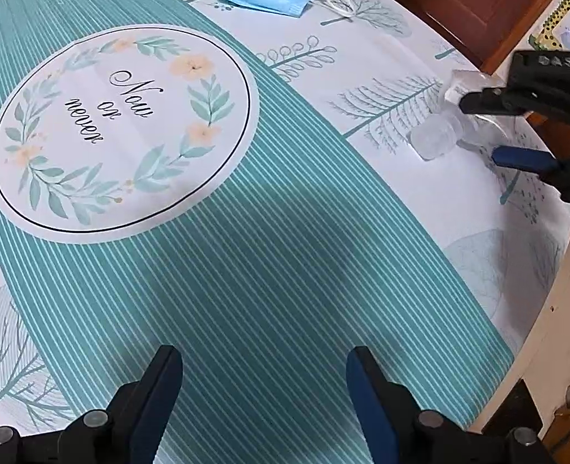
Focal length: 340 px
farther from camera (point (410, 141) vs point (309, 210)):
point (410, 141)
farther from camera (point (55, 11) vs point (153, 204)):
point (55, 11)
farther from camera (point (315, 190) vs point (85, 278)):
point (315, 190)
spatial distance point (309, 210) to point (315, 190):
1.4 centimeters
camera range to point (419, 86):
26.8 centimeters
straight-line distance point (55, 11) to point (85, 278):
30.2 centimeters
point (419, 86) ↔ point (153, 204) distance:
24.0 centimeters
